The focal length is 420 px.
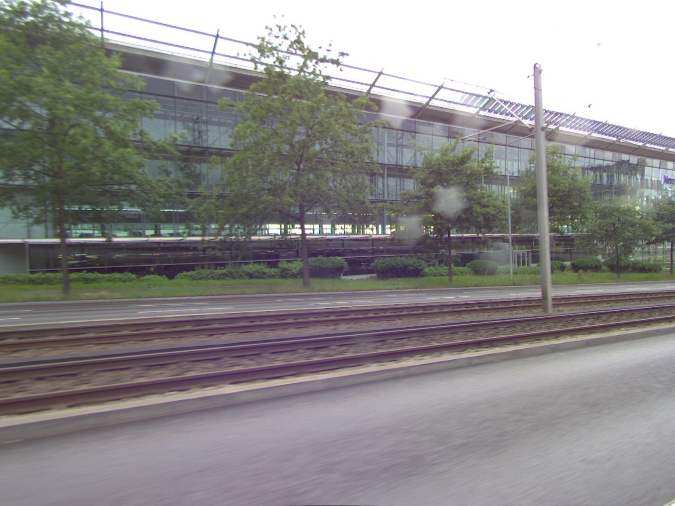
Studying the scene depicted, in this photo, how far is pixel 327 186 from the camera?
22171 mm

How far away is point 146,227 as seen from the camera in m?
32.9

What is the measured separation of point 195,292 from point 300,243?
689cm

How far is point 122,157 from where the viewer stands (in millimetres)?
17671

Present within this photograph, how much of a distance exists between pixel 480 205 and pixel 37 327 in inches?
1008

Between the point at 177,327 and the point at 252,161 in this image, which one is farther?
the point at 252,161

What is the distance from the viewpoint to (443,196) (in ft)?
99.9

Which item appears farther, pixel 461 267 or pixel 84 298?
pixel 461 267

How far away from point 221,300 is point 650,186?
53.6 metres

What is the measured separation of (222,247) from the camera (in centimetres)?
2404

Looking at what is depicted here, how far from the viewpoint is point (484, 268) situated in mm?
42536

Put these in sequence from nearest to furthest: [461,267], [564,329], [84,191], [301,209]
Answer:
1. [564,329]
2. [84,191]
3. [301,209]
4. [461,267]

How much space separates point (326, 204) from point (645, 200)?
1522 inches

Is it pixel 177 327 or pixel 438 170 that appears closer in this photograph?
pixel 177 327

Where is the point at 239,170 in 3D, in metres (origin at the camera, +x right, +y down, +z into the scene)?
(-4.88, -3.94, 20.65)

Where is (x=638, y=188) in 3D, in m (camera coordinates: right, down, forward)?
(29.73, -6.15, 41.38)

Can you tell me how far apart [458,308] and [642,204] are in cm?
4092

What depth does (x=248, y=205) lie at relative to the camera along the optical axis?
2065cm

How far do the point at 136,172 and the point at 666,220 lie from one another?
154 ft

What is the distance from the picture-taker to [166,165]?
62.9ft

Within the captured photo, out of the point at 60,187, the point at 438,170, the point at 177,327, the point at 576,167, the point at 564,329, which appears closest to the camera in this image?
the point at 177,327

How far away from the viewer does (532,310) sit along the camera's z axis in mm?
12440

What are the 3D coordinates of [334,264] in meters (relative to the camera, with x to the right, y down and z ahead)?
(-0.22, 0.87, 32.74)
